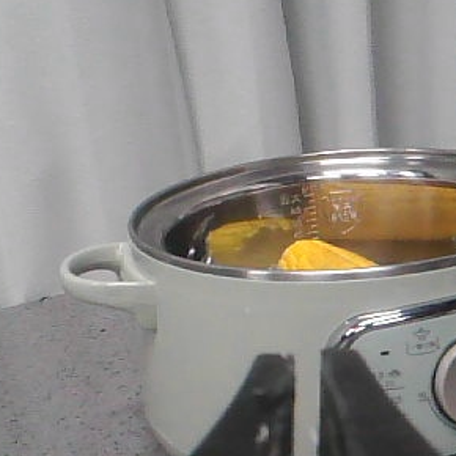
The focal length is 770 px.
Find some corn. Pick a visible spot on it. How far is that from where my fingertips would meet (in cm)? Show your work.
Where the fingertips would meet: at (301, 444), depth: about 11.6 cm
Corn: at (308, 253), depth: about 50.3 cm
Forward = object depth - fingertip depth = 50.3 - 11.6 = 38.7 cm
Right of the fingertips: about 0.3 cm
Down from the fingertips: about -1.3 cm
Distance = sqrt(forward^2 + right^2 + down^2) = sqrt(38.7^2 + 0.3^2 + (-1.3)^2) = 38.7 cm
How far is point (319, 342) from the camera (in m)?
0.332
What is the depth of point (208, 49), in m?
0.714
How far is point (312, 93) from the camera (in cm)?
79.9
